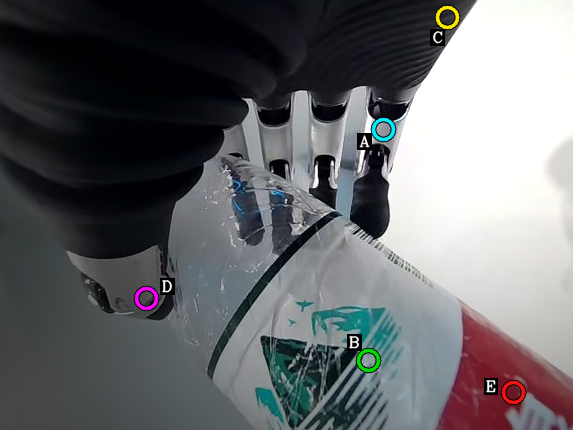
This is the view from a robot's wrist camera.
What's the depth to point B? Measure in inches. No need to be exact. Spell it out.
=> three inches
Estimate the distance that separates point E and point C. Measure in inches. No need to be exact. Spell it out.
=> four inches
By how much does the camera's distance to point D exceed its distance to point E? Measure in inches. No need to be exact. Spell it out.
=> one inch
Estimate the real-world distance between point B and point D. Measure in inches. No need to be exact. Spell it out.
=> three inches
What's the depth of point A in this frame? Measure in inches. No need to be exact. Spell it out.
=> five inches
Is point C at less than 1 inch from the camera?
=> no
